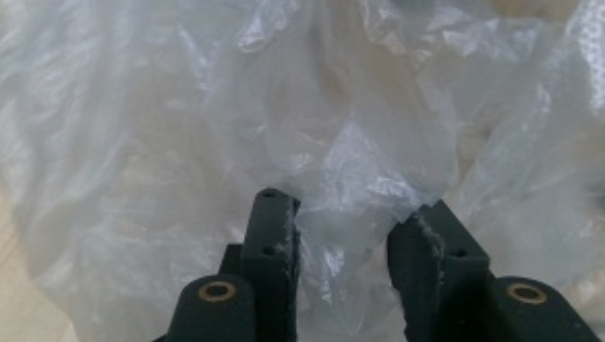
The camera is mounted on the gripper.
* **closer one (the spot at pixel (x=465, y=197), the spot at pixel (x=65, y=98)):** the spot at pixel (x=465, y=197)
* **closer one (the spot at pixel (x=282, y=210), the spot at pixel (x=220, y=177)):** the spot at pixel (x=282, y=210)
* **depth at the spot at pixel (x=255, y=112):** 13 centimetres
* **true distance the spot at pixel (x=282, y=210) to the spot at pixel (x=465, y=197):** 5 centimetres
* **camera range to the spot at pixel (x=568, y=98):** 13 centimetres
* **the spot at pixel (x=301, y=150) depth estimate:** 11 centimetres
